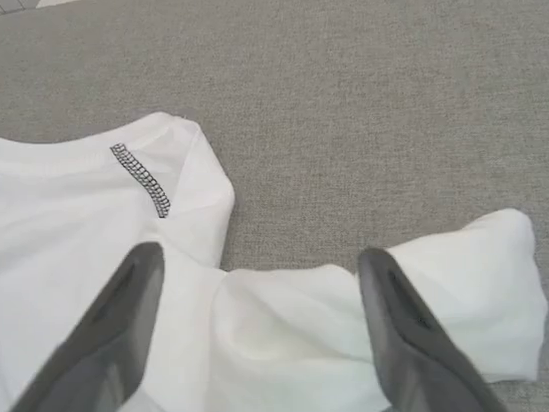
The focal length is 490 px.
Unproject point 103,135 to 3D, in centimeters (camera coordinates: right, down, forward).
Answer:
(-9.4, -3.9, 26.6)

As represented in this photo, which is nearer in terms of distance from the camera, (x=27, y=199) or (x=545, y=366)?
(x=545, y=366)

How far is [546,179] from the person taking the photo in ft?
0.706

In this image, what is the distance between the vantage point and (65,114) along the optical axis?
0.304 meters

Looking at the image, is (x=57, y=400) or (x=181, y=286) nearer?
(x=57, y=400)

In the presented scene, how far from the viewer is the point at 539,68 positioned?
9.93 inches

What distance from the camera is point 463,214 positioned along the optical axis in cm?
21.2

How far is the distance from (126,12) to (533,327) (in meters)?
0.344

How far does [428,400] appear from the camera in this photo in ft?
0.245

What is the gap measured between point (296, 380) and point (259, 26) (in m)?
0.242

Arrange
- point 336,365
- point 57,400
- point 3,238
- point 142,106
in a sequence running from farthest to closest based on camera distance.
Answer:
point 142,106 → point 3,238 → point 336,365 → point 57,400

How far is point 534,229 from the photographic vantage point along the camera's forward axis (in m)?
0.204

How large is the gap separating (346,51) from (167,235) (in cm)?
15.1

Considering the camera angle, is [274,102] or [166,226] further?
[274,102]

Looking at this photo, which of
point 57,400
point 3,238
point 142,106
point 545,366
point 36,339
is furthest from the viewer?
point 142,106

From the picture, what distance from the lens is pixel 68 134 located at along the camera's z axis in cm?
29.3

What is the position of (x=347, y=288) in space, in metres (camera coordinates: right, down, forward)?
(0.021, 0.024, 0.144)

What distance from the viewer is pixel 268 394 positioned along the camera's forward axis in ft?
0.486

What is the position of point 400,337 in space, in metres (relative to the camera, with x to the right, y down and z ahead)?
(0.021, 0.022, 0.083)

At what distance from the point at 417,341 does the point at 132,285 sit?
51 mm

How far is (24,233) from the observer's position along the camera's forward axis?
25.2cm

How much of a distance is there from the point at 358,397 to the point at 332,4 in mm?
255

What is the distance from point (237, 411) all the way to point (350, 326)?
0.045 metres
